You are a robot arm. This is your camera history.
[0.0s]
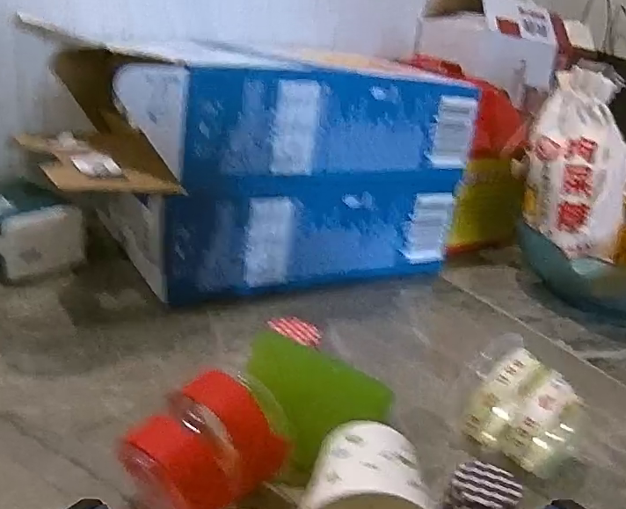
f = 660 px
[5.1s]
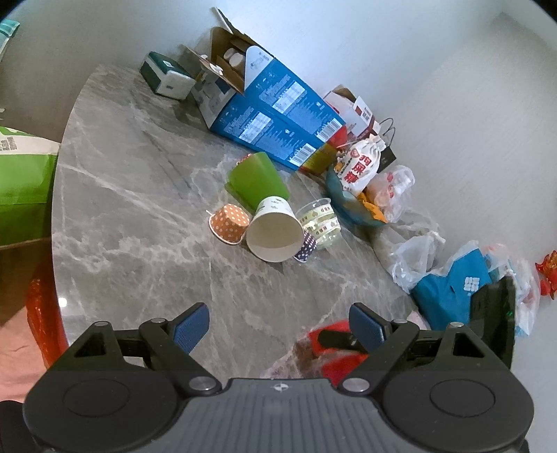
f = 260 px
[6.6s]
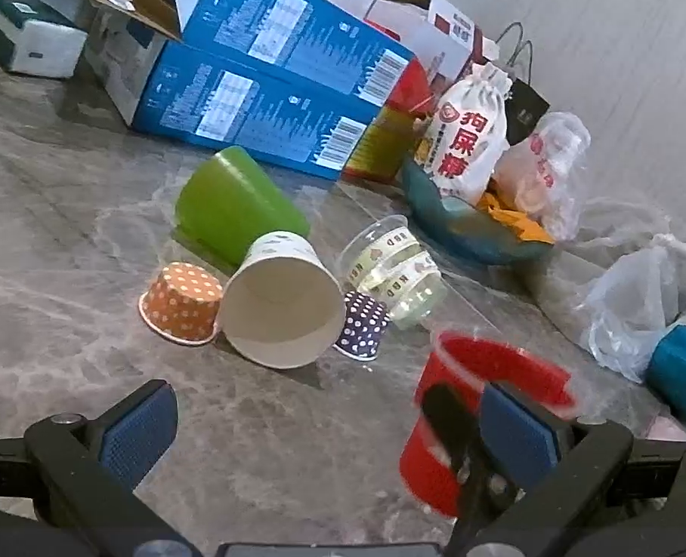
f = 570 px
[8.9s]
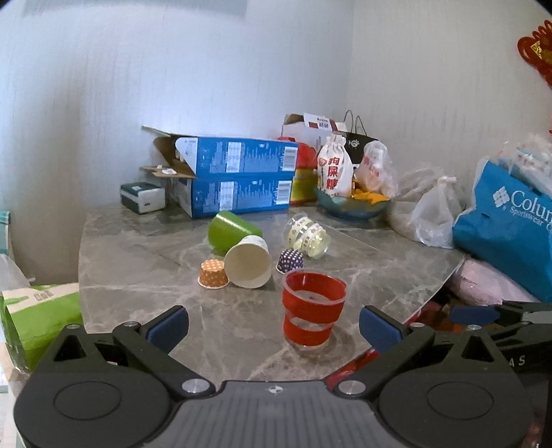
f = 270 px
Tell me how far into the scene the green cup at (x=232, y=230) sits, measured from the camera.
455 mm

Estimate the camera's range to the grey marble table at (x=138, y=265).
406 mm

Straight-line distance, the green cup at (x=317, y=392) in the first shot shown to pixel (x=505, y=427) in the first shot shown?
120 mm

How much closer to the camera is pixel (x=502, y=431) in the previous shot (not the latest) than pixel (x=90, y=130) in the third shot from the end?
116 mm

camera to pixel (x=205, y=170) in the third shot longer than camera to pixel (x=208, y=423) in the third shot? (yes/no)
yes

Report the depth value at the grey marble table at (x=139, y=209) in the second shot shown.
241 mm

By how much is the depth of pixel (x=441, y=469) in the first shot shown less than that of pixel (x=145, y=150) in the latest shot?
343 mm

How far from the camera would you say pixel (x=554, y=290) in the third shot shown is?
717 mm

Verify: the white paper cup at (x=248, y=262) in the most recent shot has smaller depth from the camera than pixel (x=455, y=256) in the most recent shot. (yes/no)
yes

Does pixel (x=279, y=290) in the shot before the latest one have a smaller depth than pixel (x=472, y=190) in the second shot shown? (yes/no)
yes

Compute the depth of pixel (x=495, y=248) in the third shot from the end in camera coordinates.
678 mm

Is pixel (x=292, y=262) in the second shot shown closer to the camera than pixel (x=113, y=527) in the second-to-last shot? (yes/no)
no

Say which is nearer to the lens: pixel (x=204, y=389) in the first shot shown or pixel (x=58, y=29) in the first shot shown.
pixel (x=204, y=389) in the first shot shown

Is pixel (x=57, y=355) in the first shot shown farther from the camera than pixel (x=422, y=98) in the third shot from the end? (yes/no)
no

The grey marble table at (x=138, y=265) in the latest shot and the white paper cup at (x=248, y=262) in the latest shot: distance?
199 mm

